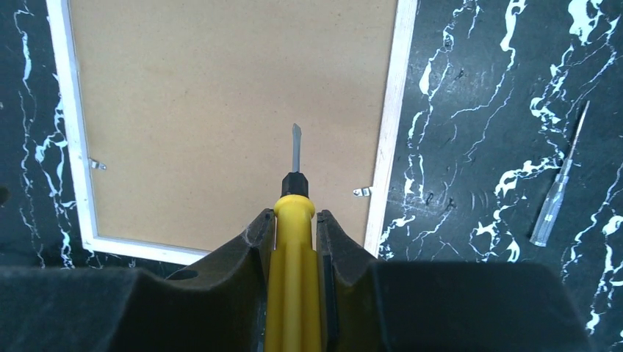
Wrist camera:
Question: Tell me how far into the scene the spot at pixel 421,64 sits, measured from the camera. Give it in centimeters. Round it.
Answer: 28 centimeters

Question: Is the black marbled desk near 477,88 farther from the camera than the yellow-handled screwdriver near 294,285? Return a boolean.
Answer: True

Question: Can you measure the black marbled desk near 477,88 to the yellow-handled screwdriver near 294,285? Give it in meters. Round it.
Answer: 0.26 meters

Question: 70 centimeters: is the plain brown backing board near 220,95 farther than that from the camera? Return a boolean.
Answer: False

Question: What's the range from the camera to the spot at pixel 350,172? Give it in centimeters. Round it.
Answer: 31 centimeters

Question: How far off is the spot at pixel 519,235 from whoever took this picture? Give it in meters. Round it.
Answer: 0.31 meters

